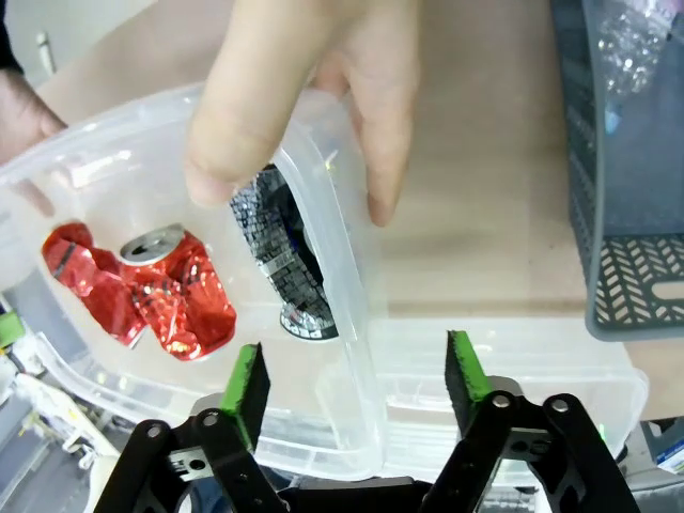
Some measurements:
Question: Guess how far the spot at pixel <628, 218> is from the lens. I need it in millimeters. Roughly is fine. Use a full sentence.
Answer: The spot at pixel <628, 218> has a depth from the camera of 277mm.

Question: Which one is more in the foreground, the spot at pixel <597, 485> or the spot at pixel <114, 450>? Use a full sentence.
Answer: In this photo, of the spot at pixel <597, 485> and the spot at pixel <114, 450>, the one closer to the camera is the spot at pixel <597, 485>.

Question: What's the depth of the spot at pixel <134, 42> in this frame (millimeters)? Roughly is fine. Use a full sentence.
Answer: Measured from the camera, the spot at pixel <134, 42> is 321mm away.

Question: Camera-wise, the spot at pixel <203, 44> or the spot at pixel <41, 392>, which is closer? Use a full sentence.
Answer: Weighing the spot at pixel <203, 44> against the spot at pixel <41, 392> for camera distance, the nearer is the spot at pixel <203, 44>.

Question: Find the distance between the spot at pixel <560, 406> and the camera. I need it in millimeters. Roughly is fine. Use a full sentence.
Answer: The camera is separated from the spot at pixel <560, 406> by 94mm.

